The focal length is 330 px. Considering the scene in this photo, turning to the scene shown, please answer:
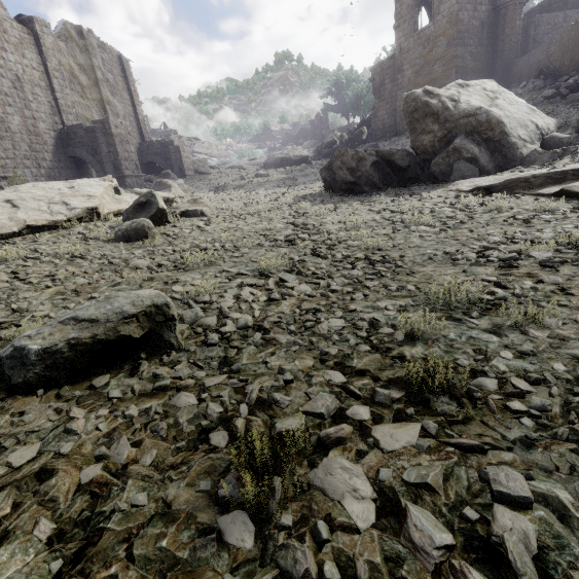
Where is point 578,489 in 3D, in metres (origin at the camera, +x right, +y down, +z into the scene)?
(1.10, 0.76, 1.27)

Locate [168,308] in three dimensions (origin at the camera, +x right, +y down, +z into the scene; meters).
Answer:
(-0.91, 0.14, 2.44)

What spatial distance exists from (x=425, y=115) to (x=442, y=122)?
667 millimetres

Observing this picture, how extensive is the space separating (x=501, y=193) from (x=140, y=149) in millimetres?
27763

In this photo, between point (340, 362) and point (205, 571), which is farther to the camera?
point (340, 362)

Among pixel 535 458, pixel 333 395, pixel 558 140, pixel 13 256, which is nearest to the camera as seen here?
pixel 535 458

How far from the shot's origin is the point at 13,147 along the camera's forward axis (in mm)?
15692

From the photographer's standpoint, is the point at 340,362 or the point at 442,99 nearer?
the point at 340,362

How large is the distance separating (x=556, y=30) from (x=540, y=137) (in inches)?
790

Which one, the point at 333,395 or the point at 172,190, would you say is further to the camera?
the point at 172,190

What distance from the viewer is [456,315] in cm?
273

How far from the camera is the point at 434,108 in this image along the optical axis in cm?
1191

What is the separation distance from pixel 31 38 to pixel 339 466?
2566 centimetres

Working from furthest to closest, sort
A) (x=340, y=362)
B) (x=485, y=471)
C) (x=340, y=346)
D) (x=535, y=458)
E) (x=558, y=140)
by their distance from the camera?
(x=558, y=140)
(x=340, y=346)
(x=340, y=362)
(x=535, y=458)
(x=485, y=471)

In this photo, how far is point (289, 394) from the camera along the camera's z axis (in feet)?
6.33

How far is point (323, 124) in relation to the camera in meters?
57.0

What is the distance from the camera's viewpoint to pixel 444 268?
12.9ft

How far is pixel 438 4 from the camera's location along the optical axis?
953 inches

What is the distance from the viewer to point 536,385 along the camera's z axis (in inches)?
72.2

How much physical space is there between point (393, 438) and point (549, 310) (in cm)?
179

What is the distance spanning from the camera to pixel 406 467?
55.6 inches

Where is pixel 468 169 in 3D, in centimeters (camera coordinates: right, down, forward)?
(611, -411, 1150)

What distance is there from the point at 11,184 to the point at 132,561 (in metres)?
19.1
